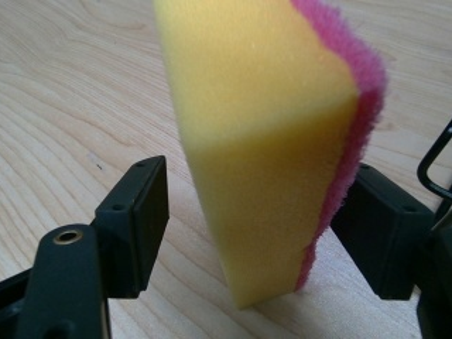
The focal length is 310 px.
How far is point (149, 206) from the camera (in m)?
0.081
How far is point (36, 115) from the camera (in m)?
0.212
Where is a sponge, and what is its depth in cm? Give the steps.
Pixel: (277, 81)
Opposite edges: (187, 156), (374, 118)
Size in pixels = √((374 − 187)² + (156 − 118)²) = 191 px
Physical size ≈ 2.8 cm
Distance = focal length × physical size ÷ size in pixels = 310 × 2.8 ÷ 191 = 4.5 cm
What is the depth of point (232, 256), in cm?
8.0
